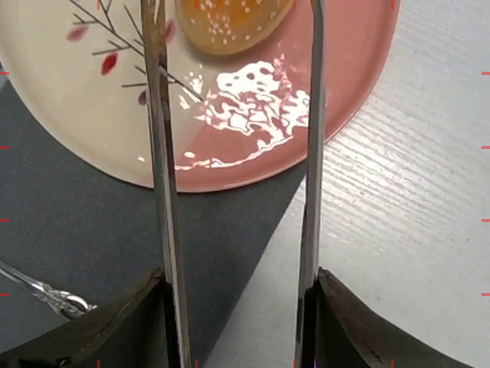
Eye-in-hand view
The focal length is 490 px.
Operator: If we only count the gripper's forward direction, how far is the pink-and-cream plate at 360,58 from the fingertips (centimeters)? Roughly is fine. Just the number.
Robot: 14
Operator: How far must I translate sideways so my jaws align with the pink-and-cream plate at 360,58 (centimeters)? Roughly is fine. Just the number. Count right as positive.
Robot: +6
